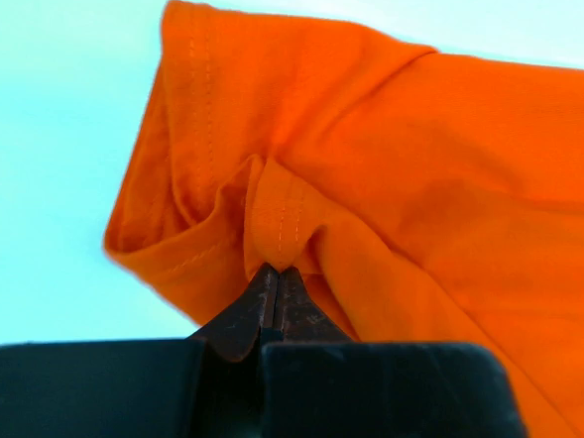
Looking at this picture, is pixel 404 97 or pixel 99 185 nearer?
pixel 404 97

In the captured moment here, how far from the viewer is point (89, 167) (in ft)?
0.60

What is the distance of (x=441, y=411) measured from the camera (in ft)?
0.10

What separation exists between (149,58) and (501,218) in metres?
0.17

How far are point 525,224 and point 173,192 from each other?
15.2 cm

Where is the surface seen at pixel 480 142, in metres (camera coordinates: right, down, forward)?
(0.078, -0.032, 0.160)

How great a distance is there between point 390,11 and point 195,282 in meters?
0.14

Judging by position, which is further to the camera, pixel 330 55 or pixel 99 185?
pixel 99 185

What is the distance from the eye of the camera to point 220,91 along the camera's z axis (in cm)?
16.2

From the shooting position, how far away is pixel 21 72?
17.9 cm

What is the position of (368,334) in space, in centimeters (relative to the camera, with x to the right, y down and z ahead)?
(3.0, 4.5, 14.9)

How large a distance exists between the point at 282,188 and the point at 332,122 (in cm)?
3.7

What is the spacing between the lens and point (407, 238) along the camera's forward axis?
6.71 inches

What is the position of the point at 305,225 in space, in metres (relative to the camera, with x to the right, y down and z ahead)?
(0.005, 0.003, 0.148)

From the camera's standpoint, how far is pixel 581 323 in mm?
169

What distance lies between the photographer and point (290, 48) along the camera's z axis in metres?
0.16

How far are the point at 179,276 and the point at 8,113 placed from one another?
0.11 metres

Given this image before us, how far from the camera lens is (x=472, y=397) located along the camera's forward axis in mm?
31

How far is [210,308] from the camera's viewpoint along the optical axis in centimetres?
16.4

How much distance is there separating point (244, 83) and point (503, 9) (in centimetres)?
11.2

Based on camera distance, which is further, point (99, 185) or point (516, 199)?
point (99, 185)
